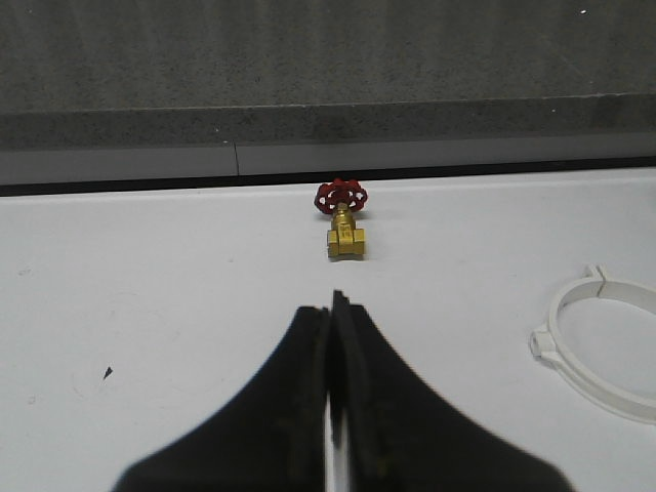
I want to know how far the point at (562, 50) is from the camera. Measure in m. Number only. 0.589
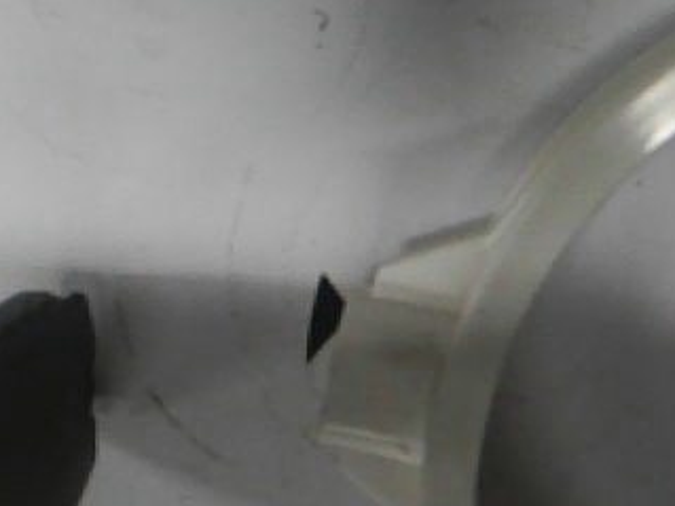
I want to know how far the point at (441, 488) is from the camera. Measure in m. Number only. 0.116
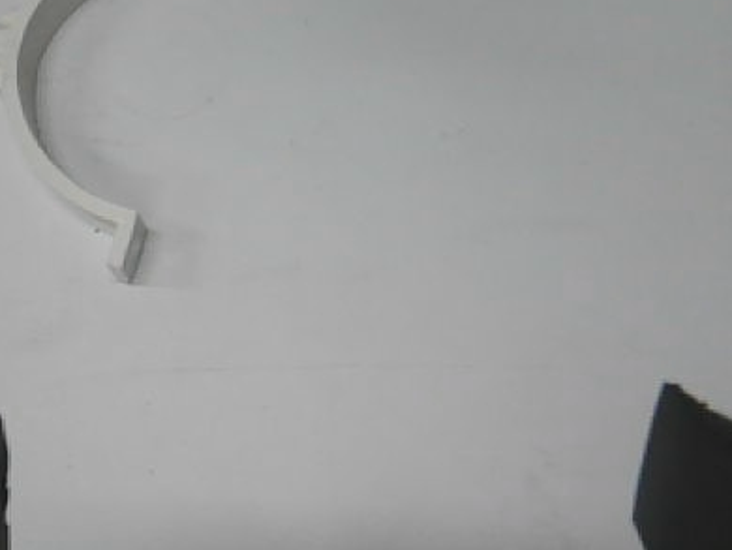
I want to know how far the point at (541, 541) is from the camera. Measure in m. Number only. 0.306
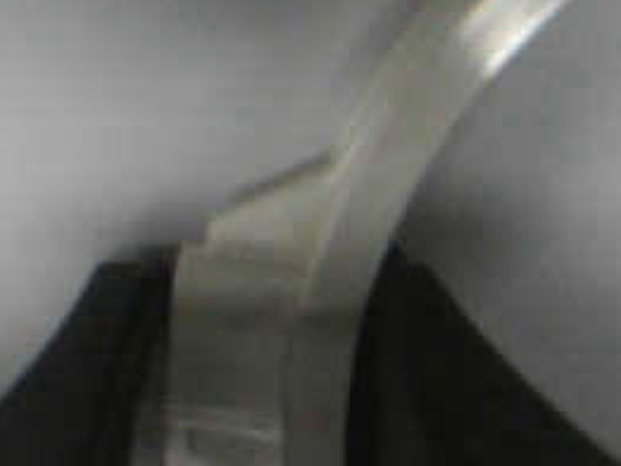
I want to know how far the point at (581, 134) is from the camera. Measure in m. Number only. 0.130
